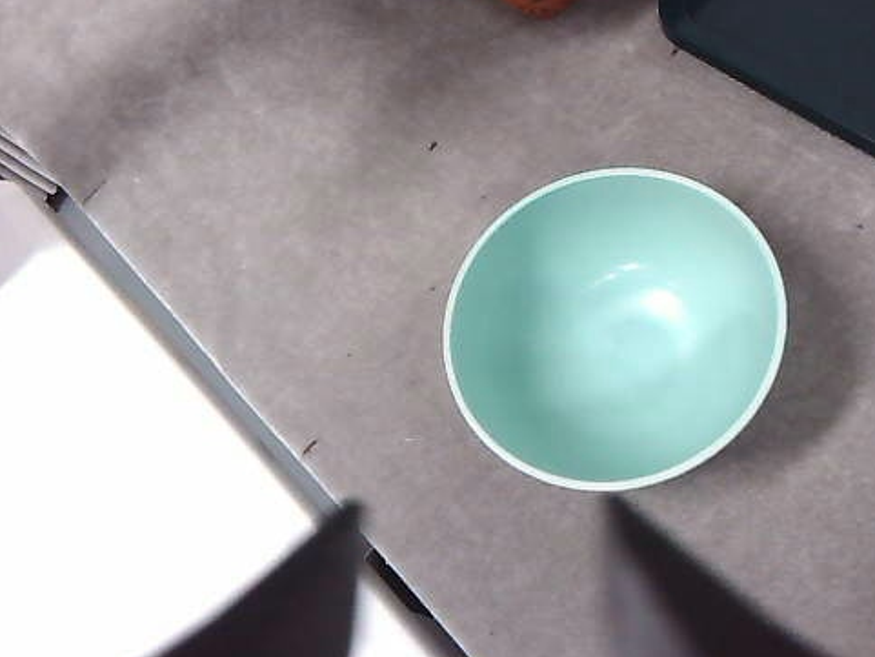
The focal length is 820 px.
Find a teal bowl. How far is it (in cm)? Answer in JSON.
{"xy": [615, 321], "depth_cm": 34.4}
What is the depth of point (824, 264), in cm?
32.4
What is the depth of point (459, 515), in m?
0.34
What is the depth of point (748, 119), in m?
0.35
